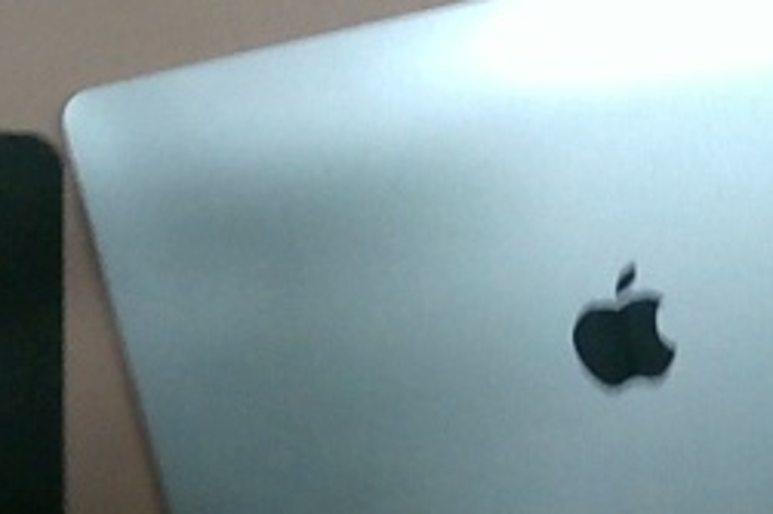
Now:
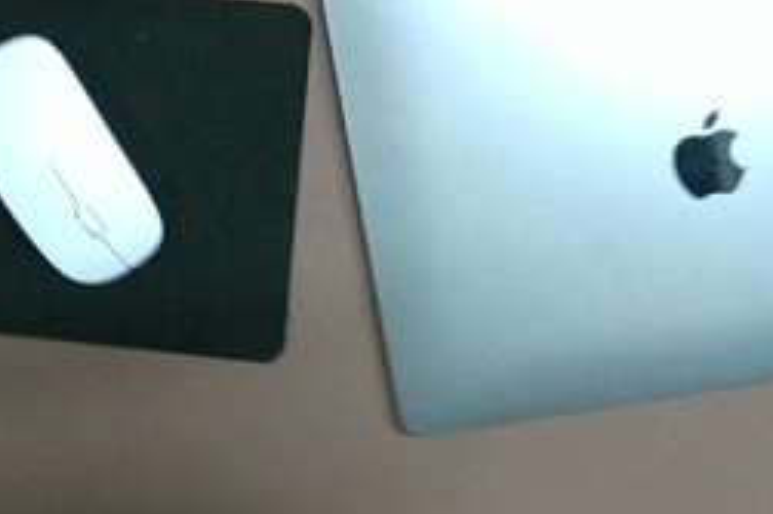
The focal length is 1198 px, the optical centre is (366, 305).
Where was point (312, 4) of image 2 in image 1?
[58, 135]
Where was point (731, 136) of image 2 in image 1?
[655, 302]
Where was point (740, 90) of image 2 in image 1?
[668, 235]
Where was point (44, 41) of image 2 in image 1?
out of view
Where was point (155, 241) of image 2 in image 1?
out of view
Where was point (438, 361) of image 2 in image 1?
out of view
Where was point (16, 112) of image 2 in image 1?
out of view
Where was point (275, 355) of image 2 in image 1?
out of view
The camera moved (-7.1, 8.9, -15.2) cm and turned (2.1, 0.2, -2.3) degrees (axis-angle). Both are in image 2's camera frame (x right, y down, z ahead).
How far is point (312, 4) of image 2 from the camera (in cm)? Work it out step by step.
Same point in image 1: (58, 135)
Lens distortion: small
With the camera's turn undone = (58, 135) rotated by (-2.1, -0.2, 2.3) degrees = (61, 167)
Shift in x = 61 - 312 = -251 px
Pixels from centre = 61 - 366 = -305 px
Depth = (focal length * move right - pixels from centre * move ahead) / shift = (1198 * (-7.1) - (-305) * (-15.2)) / (-251) = (-8505.8 - 4636) / (-251) = -13141.8 / (-251) = 52.4 cm
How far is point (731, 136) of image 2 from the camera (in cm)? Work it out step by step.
Same point in image 1: (655, 302)
Lens distortion: small
With the camera's turn undone = (655, 302) rotated by (-2.1, -0.2, 2.3) degrees = (650, 357)
Shift in y = 357 - 136 = 221 px
Pixels from centre = 357 - 305 = 52 px
Depth = (focal length * move down - pixels from centre * move ahead) / shift = (1198 * 8.9 - 52 * (-15.2)) / 221 = (10662.2 - (-790.4)) / 221 = 11452.6 / 221 = 51.8 cm
